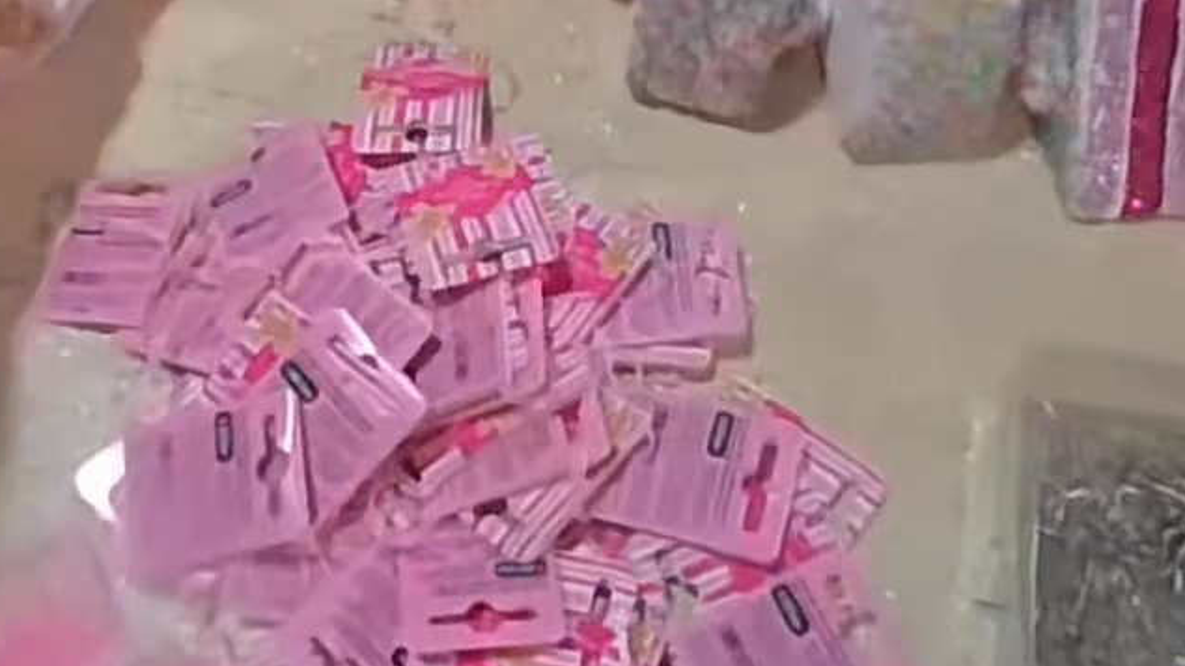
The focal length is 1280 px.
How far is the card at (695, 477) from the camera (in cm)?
39.7
